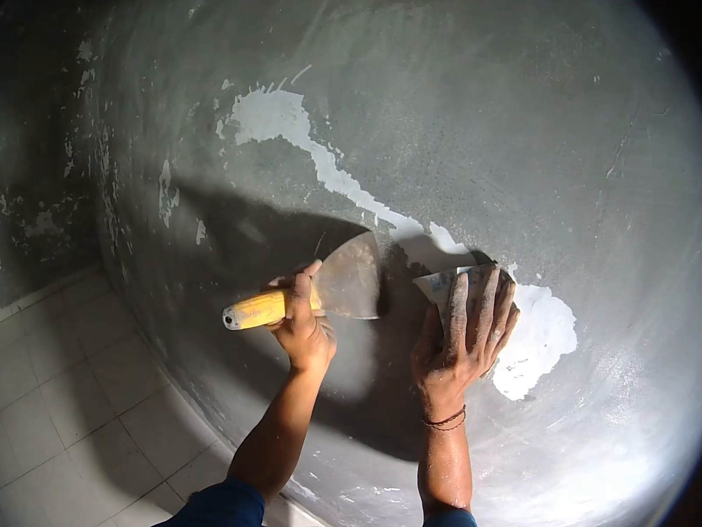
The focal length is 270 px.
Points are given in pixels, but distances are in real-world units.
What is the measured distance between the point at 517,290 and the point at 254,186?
347 millimetres

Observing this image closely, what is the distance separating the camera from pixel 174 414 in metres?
0.96

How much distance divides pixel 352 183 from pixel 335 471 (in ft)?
2.22

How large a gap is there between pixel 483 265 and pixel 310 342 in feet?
0.62

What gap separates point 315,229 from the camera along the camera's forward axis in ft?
1.07

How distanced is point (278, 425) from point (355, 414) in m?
0.18

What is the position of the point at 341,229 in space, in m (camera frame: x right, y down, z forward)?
(-0.011, -0.038, 0.309)

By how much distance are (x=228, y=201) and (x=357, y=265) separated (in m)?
0.24

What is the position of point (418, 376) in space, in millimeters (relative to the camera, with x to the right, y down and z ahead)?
(73, 117, 262)

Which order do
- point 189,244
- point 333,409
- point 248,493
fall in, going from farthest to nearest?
point 189,244 → point 333,409 → point 248,493

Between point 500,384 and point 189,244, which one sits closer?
point 500,384

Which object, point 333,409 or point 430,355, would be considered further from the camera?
point 333,409

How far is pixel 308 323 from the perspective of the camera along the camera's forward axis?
26.5 centimetres

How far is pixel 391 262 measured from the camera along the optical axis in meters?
0.29

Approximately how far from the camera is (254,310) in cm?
25.6

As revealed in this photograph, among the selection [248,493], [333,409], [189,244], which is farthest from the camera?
[189,244]

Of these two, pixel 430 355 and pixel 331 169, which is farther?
pixel 331 169

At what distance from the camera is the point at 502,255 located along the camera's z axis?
23.0 centimetres

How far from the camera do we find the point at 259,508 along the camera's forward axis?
0.22 metres

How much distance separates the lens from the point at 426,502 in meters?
0.27

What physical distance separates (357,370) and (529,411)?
0.26m

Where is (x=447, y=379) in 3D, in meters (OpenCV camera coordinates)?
(0.096, 0.110, 0.233)

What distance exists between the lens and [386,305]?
304 mm
